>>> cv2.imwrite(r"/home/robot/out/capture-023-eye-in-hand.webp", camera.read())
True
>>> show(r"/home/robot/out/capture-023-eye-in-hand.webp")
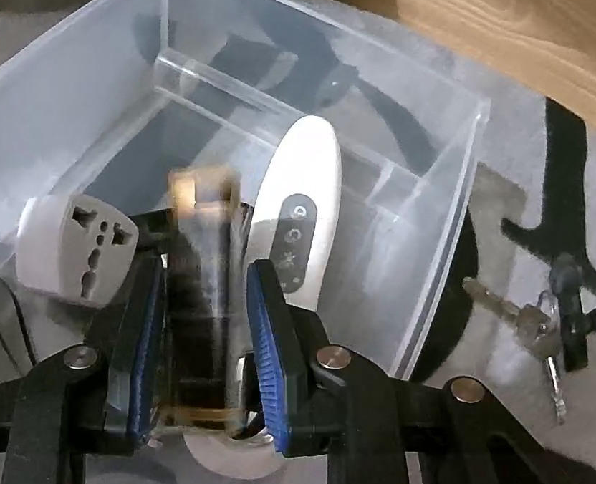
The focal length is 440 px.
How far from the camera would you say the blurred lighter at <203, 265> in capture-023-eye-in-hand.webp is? That's 12.2 cm.
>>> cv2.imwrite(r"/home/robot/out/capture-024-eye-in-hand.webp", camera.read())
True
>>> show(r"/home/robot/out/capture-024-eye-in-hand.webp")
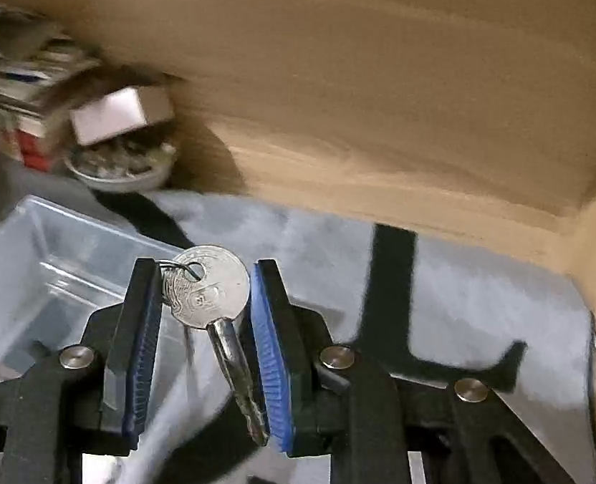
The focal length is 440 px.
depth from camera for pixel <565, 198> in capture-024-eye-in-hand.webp 39.5 cm or so.
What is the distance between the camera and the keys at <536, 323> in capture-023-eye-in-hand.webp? Its depth is about 21.1 cm.
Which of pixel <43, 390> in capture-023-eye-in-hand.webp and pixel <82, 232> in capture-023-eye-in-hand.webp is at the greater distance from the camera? That's pixel <82, 232> in capture-023-eye-in-hand.webp.
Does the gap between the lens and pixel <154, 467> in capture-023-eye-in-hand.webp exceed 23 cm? No
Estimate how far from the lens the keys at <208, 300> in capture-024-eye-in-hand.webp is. About 12.4 cm from the camera.
